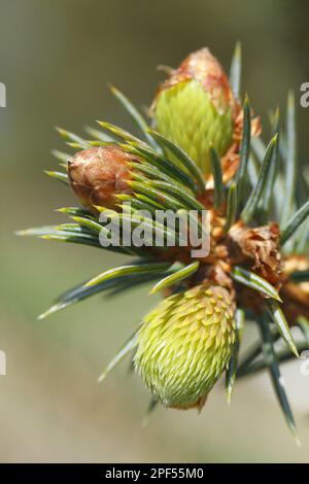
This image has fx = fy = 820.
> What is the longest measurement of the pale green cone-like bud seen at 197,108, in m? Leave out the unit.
0.020
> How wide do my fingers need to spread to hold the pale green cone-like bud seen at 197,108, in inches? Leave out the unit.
0.5
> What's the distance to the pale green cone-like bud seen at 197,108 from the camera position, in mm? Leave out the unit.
131
